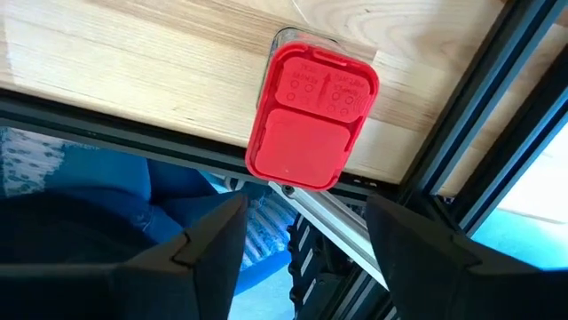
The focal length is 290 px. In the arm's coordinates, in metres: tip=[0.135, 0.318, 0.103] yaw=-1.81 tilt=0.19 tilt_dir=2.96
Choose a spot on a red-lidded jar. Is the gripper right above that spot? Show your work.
Red-lidded jar: at (310, 119)
Going straight down, the gripper lands at: (304, 161)
Error right in the image: about 0.002 m
Error up in the image: about 0.021 m
Image right, in the arm's axes = (cos(yaw), sin(yaw)) = (cos(-1.81), sin(-1.81)) = (-0.237, -0.972)
Image up, in the arm's axes = (-sin(yaw), cos(yaw)) = (0.972, -0.237)
Move = error right * image right + error up * image up = 0.002 * (-0.237, -0.972) + 0.021 * (0.972, -0.237) = (0.020, -0.007) m
New position = tip + move = (0.135, 0.318) + (0.020, -0.007) = (0.155, 0.311) m
Length of the move = sqrt(0.020^2 + (-0.007)^2) = 0.021 m
Lined up (within 0.02 m)? 0.021 >= 0.02, so no
